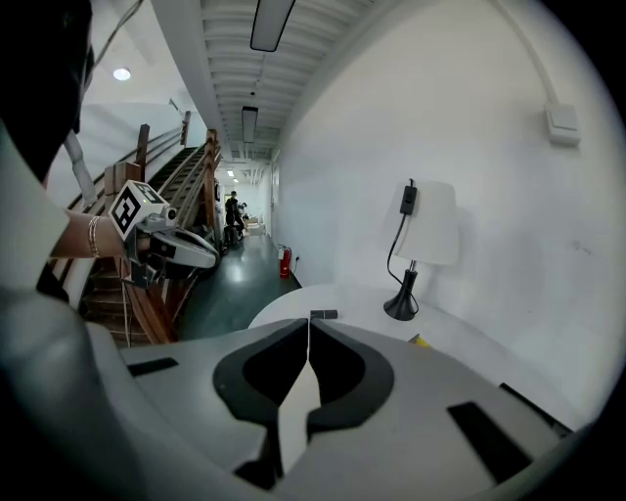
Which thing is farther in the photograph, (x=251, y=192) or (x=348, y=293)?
(x=251, y=192)

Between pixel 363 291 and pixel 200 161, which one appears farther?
pixel 200 161

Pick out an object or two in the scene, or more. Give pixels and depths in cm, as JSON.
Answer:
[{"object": "stick", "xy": [323, 314], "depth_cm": 37.4}]

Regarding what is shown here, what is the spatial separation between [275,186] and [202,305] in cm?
266.1

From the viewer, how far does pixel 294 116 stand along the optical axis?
173.0 centimetres

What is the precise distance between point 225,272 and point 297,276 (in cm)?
120.7

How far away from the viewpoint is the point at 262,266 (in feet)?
7.962

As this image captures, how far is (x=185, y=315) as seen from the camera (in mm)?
1132

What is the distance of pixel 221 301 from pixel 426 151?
2.012 metres

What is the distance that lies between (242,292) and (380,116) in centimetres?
203.3

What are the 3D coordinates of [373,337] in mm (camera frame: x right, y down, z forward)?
(36, 52, 73)

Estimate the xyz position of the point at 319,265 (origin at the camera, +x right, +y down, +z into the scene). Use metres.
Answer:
(0.070, 0.159, 1.252)

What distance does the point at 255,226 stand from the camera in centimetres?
425.4

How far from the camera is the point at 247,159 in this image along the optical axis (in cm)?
370.8

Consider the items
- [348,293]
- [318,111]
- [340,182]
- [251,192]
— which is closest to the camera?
[348,293]

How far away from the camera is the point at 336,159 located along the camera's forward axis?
2.992ft

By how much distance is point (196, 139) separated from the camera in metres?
2.180

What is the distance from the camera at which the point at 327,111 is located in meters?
0.950
